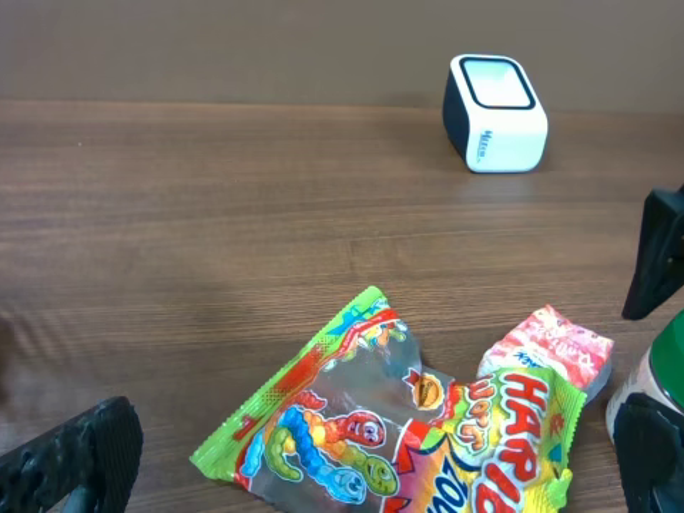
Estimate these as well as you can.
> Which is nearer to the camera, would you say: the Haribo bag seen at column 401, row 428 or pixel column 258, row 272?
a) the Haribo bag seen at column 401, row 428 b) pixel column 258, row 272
a
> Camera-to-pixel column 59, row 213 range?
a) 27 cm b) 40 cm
b
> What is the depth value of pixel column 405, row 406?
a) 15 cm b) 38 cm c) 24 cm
c
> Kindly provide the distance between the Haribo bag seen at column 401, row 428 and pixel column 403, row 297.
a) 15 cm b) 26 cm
a
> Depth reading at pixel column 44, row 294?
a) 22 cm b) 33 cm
b
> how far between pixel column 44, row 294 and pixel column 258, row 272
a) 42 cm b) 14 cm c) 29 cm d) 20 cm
b
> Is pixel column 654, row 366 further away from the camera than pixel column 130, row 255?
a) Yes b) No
b
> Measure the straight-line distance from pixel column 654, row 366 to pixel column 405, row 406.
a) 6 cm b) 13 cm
b
